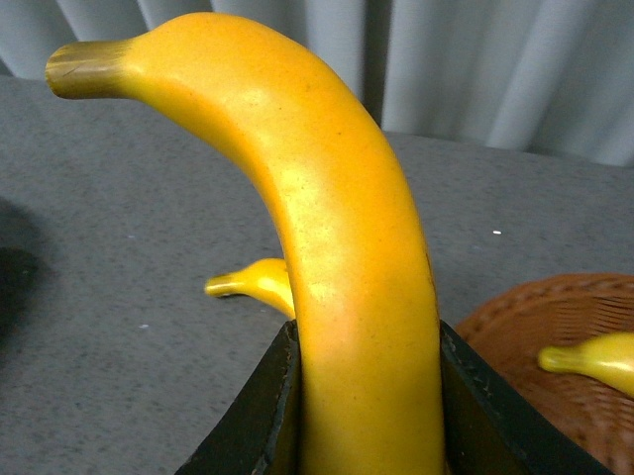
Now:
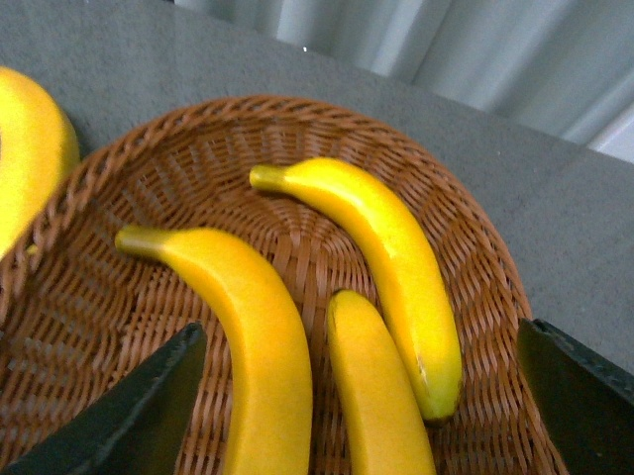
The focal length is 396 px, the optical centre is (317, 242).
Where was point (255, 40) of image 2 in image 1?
[469, 152]
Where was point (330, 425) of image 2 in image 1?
out of view
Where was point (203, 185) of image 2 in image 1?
hidden
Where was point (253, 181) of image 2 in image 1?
[545, 366]
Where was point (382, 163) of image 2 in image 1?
out of view
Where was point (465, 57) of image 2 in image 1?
out of view
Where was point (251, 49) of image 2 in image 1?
[469, 166]
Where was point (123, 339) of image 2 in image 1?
out of view
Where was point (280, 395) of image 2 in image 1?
out of view
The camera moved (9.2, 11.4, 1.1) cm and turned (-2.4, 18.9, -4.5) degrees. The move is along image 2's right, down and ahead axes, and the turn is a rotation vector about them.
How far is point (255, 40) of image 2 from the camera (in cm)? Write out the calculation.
Same point in image 1: (469, 152)
Lens distortion: small
Without the rotation = (469, 152) rotated by (2.4, -18.9, 4.5) degrees = (339, 148)
Shift in y = 148 - 40 = 108 px
Pixels from centre = 148 - 242 = -94 px
Depth = (focal length * move down - pixels from centre * move ahead) / shift = (396 * 11.4 - (-94) * 1.1) / 108 = (4514.4 - (-103.4)) / 108 = 4617.8 / 108 = 42.8 cm
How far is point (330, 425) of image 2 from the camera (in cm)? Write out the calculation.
Same point in image 1: out of view, so can't triangulate
Depth ~ 21.4 cm
